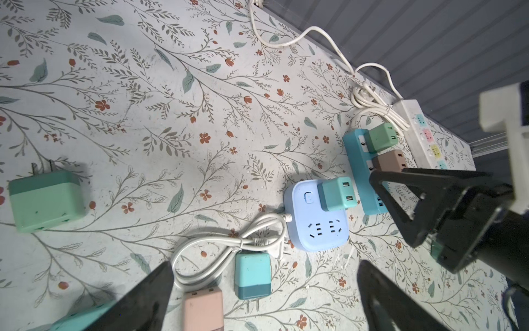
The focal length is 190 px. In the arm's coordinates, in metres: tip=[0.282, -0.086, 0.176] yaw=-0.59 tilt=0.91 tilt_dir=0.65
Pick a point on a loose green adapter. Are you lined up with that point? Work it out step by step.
Loose green adapter: at (46, 200)
Going straight down, the gripper lands at: (212, 256)
Offset right in the picture ≈ -0.161 m
Offset up in the picture ≈ 0.050 m
Picture right, in the arm's axes = (cos(yaw), sin(yaw)) = (cos(-0.59), sin(-0.59)) = (0.831, -0.556)
Picture up, in the arm's axes = (-sin(yaw), cos(yaw)) = (0.556, 0.831)
Move = offset right × picture right + offset up × picture up = -0.161 × (0.831, -0.556) + 0.050 × (0.556, 0.831) = (-0.106, 0.131) m
Target = tip + move = (0.282, -0.086) + (-0.106, 0.131) = (0.176, 0.045) m
Length of the move = √((-0.106)² + 0.131²) = 0.169 m
Lined up (within 0.02 m)? 0.169 ≥ 0.02, so no
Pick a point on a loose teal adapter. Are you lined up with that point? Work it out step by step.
Loose teal adapter: at (253, 275)
Going straight down, the gripper lands at: (212, 256)
Offset right in the picture ≈ 0.046 m
Offset up in the picture ≈ -0.020 m
Picture right, in the arm's axes = (cos(yaw), sin(yaw)) = (cos(-0.59), sin(-0.59)) = (0.831, -0.556)
Picture up, in the arm's axes = (-sin(yaw), cos(yaw)) = (0.556, 0.831)
Move = offset right × picture right + offset up × picture up = 0.046 × (0.831, -0.556) + (-0.020) × (0.556, 0.831) = (0.027, -0.042) m
Target = tip + move = (0.282, -0.086) + (0.027, -0.042) = (0.309, -0.128) m
Length of the move = √(0.027² + (-0.042)²) = 0.050 m
Lined up (within 0.02 m)? 0.050 ≥ 0.02, so no
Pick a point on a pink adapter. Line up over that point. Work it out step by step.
Pink adapter: at (203, 309)
Going straight down, the gripper lands at: (212, 256)
Offset right in the picture ≈ -0.010 m
Offset up in the picture ≈ -0.046 m
Picture right, in the arm's axes = (cos(yaw), sin(yaw)) = (cos(-0.59), sin(-0.59)) = (0.831, -0.556)
Picture up, in the arm's axes = (-sin(yaw), cos(yaw)) = (0.556, 0.831)
Move = offset right × picture right + offset up × picture up = -0.010 × (0.831, -0.556) + (-0.046) × (0.556, 0.831) = (-0.034, -0.033) m
Target = tip + move = (0.282, -0.086) + (-0.034, -0.033) = (0.248, -0.119) m
Length of the move = √((-0.034)² + (-0.033)²) = 0.047 m
Lined up to begin with (within 0.02 m)? 0.047 ≥ 0.02, so no
